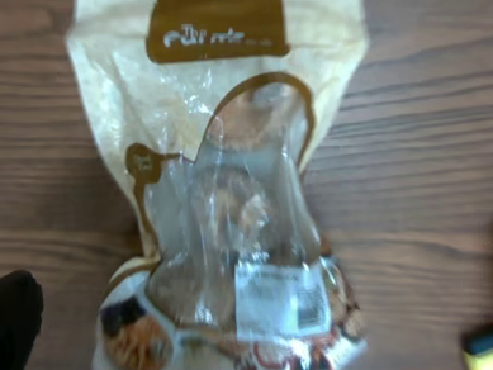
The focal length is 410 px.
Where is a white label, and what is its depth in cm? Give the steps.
Pixel: (281, 299)
Edges: (236, 302), (327, 302)
Size in pixels = 327 - 236 = 91 px
Actual size ≈ 4.7 cm
Distance from the camera = focal length · actual size / size in pixels = 410 · 4.7 / 91 = 21.2 cm
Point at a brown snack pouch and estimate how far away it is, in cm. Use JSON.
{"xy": [214, 58], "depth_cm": 22.1}
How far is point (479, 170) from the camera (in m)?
0.24
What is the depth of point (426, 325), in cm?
24.2
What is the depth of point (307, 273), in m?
0.21
